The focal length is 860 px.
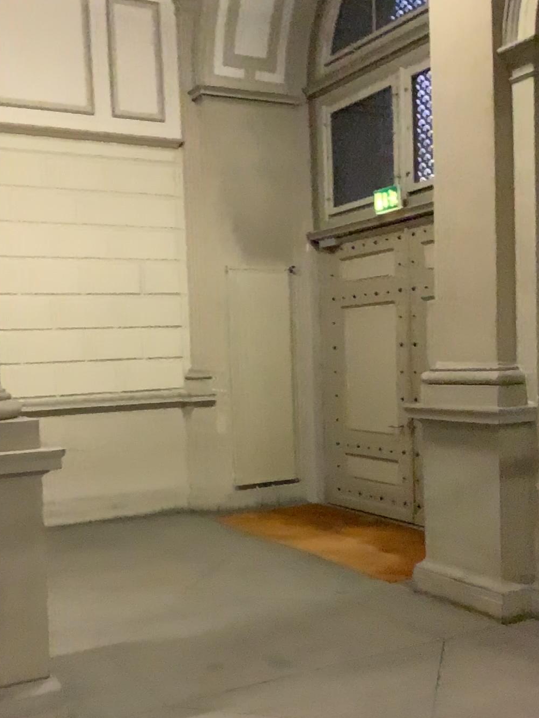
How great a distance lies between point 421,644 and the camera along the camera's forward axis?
4.80 meters

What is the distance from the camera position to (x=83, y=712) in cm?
394

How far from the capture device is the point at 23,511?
382cm

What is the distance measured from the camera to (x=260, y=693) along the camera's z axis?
4159mm

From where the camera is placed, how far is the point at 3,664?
3755mm

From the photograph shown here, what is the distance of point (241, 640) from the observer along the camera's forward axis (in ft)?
16.0

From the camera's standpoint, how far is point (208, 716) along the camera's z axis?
3.89m
